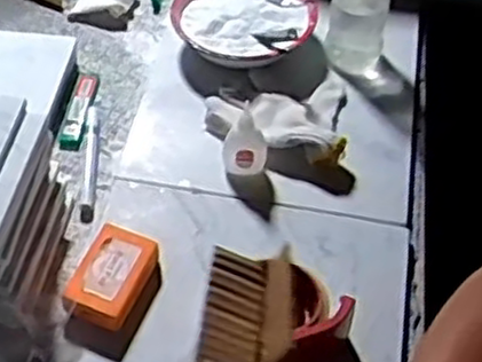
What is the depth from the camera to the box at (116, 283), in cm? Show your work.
Edge pixels: (139, 233), (88, 321)
True size across the view ≈ 9.6 cm
Size in pixels = √((139 - 88)² + (321 - 233)²) = 102 px
Focal length ≈ 830 px
Depth = focal length × true size / size in pixels = 830 × 9.6 / 102 = 78.1 cm
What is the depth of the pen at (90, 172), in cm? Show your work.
Edge pixels: (96, 107), (85, 224)
True size across the view ≈ 12.8 cm
Size in pixels = √((96 - 85)² + (224 - 107)²) = 118 px
Depth = focal length × true size / size in pixels = 830 × 12.8 / 118 = 90.0 cm
